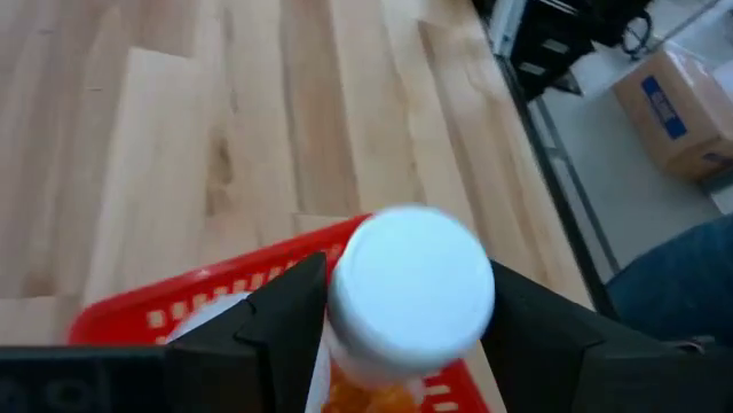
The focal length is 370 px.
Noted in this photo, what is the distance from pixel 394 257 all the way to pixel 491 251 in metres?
0.195

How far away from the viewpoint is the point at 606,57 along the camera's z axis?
9.859 ft

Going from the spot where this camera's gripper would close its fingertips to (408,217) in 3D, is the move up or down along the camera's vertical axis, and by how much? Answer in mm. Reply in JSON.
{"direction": "up", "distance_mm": 17}

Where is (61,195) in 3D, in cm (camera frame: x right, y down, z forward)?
(-13.6, -0.6, 16.2)

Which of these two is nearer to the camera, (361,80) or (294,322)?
(294,322)

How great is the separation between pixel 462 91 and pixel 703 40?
3.660 meters

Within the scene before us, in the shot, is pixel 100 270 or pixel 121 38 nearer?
pixel 100 270

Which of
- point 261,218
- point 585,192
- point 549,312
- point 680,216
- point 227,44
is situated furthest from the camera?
point 680,216

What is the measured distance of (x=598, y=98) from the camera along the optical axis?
2.582 meters

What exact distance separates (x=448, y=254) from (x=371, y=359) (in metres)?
0.029

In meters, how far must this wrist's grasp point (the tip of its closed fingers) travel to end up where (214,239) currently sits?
0.113

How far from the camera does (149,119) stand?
0.640ft

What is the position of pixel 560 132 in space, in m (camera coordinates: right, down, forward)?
(1.117, -0.448, 2.153)

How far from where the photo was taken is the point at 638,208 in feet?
6.821

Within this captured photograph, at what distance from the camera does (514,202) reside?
0.972ft

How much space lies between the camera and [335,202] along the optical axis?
22.3 centimetres

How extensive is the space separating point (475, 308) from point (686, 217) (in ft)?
9.482

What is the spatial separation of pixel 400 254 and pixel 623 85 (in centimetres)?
317.9

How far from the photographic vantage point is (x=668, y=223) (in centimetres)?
213.1

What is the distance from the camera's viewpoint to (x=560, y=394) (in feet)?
0.214

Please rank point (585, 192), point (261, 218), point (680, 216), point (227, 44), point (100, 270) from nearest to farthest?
point (100, 270)
point (261, 218)
point (227, 44)
point (585, 192)
point (680, 216)

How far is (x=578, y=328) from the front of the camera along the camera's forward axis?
6.4 cm

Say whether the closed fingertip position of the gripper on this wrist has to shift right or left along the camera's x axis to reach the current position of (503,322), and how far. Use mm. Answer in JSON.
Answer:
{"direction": "right", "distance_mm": 21}

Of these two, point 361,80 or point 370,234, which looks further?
point 361,80

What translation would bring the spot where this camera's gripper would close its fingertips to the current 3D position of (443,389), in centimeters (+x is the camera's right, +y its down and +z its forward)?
(1.9, 5.1, 3.4)

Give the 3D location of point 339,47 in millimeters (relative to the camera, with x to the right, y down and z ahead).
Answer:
(-23, -126, 289)

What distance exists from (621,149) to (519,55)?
7.547 ft
